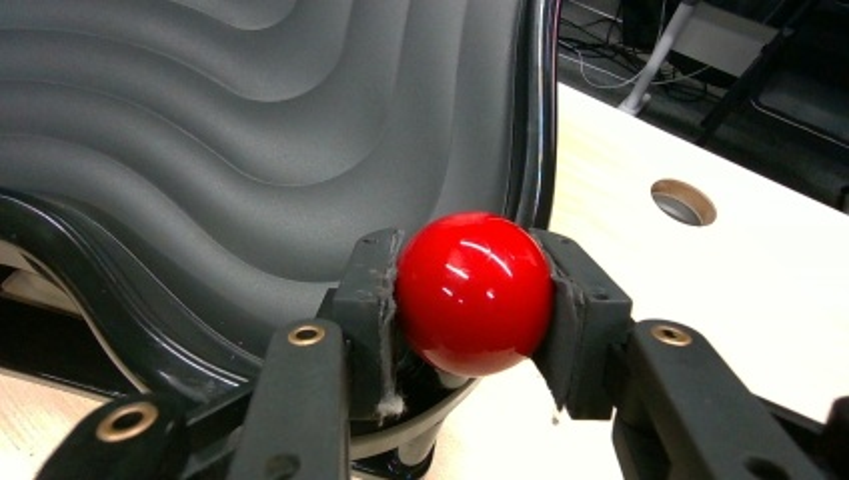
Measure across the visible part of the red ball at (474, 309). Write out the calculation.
Actual span ≈ 3.3 cm
Endpoints: (474, 213), (474, 375)
Span in pixels = 375 − 213 = 162 px
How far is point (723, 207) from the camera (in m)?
0.331
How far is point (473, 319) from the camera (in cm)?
8.0
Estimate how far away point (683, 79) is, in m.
1.707
